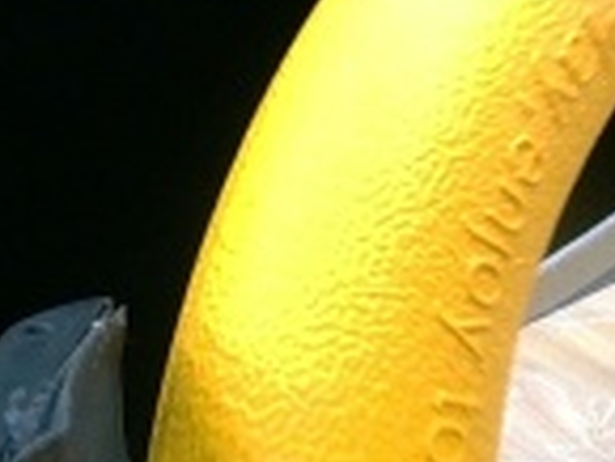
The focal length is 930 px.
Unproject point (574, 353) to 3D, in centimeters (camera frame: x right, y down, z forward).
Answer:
(14.5, 6.7, 49.6)

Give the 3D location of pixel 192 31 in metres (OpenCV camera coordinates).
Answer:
(-0.125, -0.217, 1.035)

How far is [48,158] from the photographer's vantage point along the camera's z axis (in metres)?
1.013

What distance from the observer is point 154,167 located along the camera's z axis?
3.463ft

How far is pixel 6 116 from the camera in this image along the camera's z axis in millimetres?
987

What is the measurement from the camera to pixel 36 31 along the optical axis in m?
0.976

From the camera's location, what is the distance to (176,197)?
3.521 ft

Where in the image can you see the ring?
(375, 438)

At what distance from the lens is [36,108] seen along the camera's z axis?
99.5 cm

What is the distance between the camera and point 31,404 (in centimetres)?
8.0

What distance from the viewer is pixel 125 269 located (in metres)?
1.073
